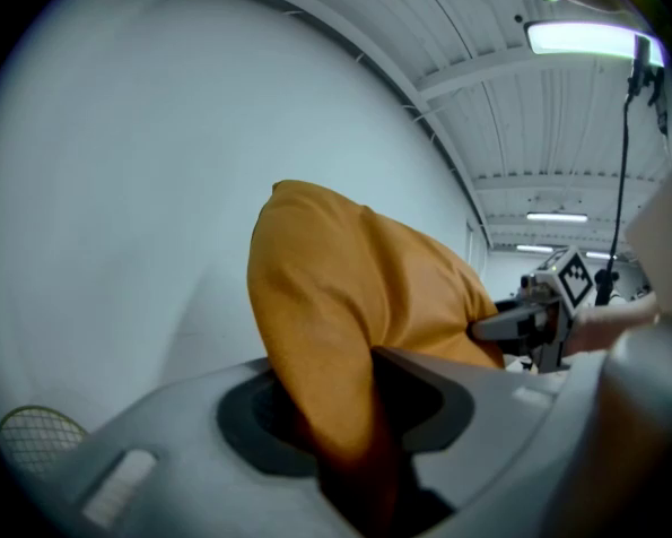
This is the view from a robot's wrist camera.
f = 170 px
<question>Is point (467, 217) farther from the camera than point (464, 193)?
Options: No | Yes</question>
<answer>Yes</answer>
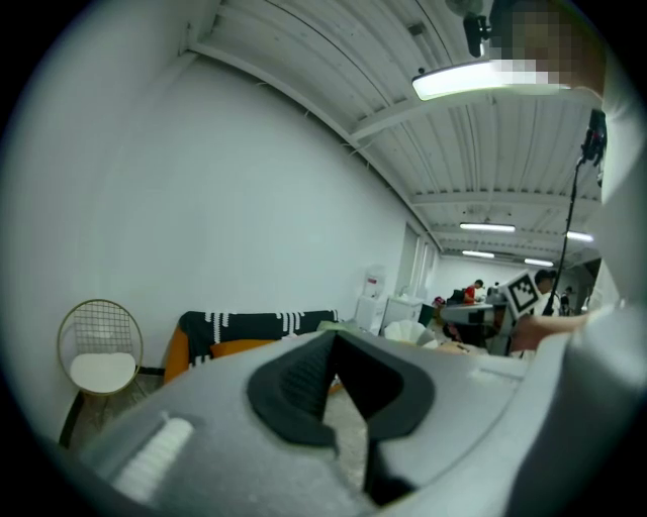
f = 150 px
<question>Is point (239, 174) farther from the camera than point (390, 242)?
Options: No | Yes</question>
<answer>No</answer>
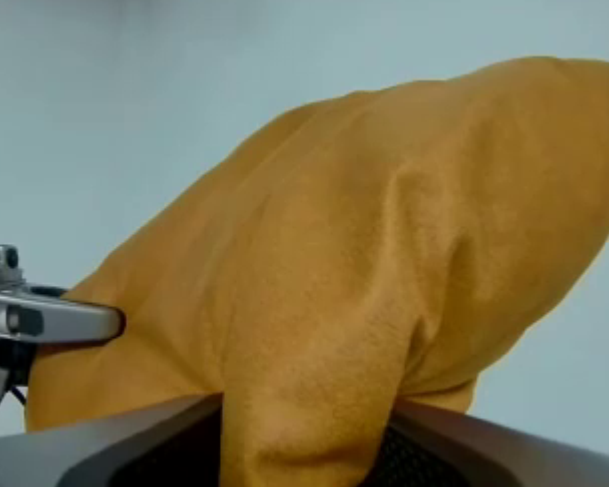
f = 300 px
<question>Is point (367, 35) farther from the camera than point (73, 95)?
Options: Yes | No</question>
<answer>No</answer>
